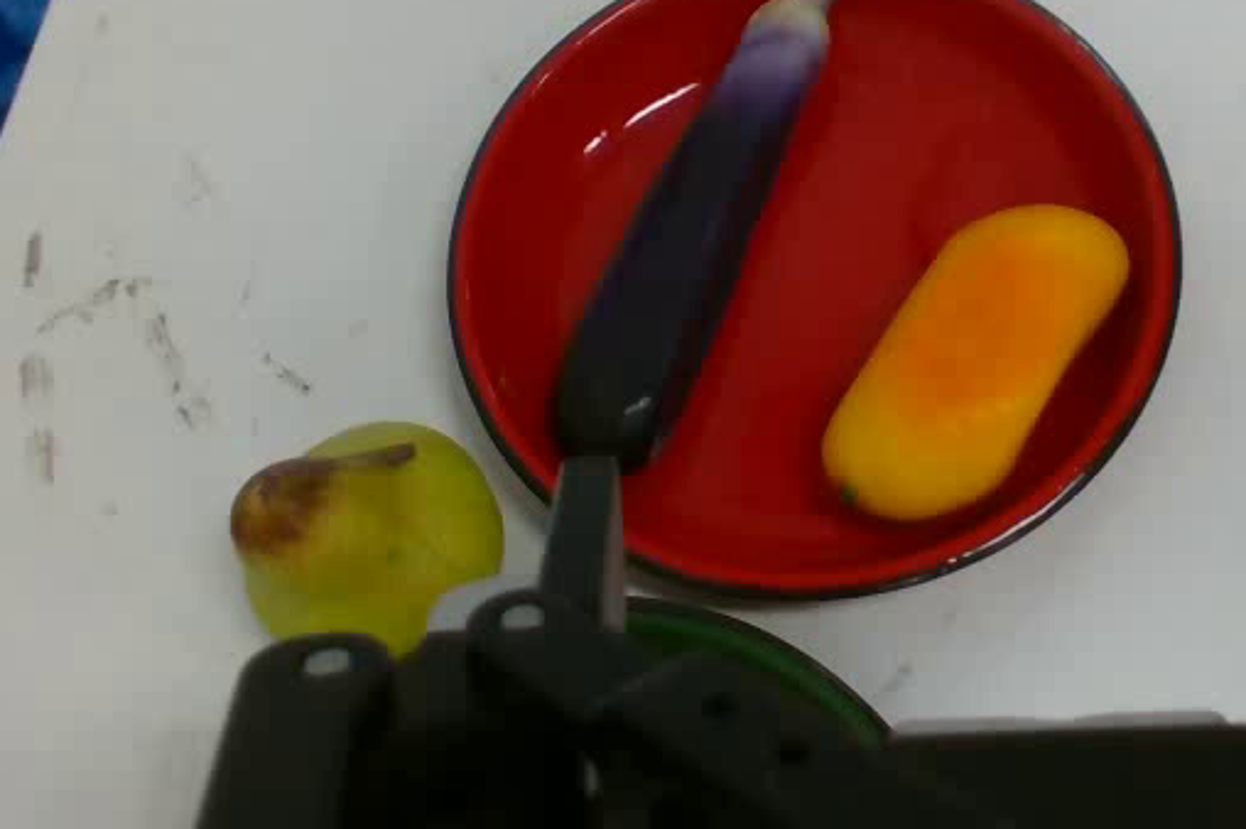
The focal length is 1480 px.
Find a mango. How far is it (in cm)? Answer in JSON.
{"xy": [974, 356], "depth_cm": 44.2}
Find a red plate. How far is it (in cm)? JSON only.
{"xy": [508, 194], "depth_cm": 49.5}
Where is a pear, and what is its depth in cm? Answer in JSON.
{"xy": [371, 528], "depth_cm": 42.1}
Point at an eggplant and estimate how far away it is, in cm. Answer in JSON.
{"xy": [687, 236], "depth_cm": 48.4}
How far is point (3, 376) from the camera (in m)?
0.526
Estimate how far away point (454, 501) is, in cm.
43.5
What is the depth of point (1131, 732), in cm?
11.6
